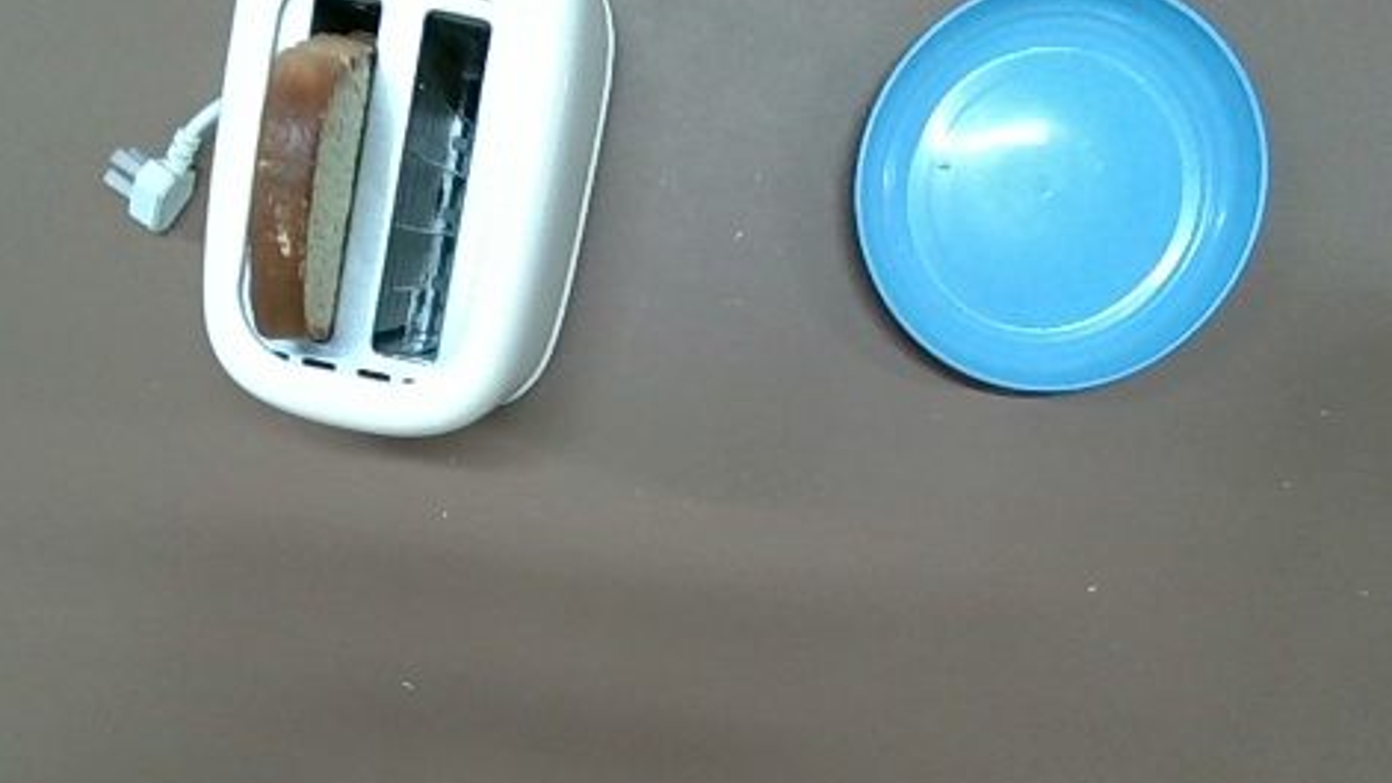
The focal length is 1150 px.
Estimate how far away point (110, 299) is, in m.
0.60
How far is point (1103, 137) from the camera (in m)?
0.56
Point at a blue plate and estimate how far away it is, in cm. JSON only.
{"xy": [1062, 172], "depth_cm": 56.8}
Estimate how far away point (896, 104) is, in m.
0.56
